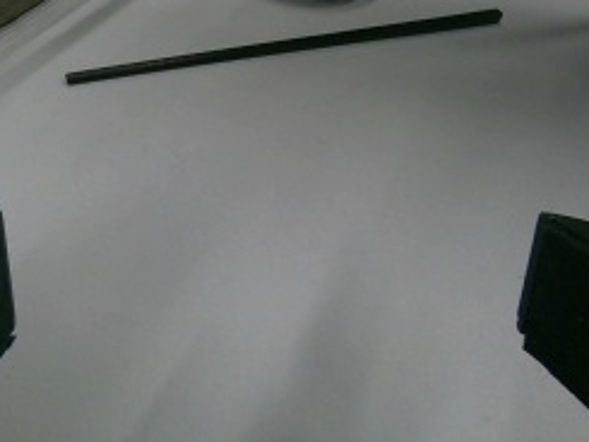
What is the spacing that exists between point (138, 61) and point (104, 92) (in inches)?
1.02

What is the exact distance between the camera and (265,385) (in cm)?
14.8

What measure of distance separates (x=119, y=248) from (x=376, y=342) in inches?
3.35

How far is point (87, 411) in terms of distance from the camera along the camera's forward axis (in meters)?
0.132

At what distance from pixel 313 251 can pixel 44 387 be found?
3.67 inches

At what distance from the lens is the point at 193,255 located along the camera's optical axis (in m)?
0.168

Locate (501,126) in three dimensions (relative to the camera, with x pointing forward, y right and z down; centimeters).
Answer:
(24.4, 9.0, -4.2)

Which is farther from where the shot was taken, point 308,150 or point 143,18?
point 143,18

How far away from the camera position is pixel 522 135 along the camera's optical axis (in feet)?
0.795

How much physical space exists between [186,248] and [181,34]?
0.123 meters

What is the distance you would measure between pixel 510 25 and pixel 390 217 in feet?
0.573

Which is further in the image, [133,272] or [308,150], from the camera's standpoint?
[308,150]

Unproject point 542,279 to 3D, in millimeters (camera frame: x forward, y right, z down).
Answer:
(83, 36, 8)

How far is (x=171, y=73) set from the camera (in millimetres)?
222

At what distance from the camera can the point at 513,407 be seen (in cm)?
16.2

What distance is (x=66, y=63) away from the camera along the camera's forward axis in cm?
21.1

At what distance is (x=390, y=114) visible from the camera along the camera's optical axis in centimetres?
23.4

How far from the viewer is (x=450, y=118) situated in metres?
0.240

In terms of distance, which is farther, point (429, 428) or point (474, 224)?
point (474, 224)

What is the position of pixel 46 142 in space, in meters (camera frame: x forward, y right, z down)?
(0.183, -0.093, -0.029)

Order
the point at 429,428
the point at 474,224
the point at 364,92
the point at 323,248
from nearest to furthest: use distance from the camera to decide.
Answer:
the point at 429,428 → the point at 323,248 → the point at 474,224 → the point at 364,92

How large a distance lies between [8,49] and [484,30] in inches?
9.62

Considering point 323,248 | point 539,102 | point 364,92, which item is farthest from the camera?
point 539,102
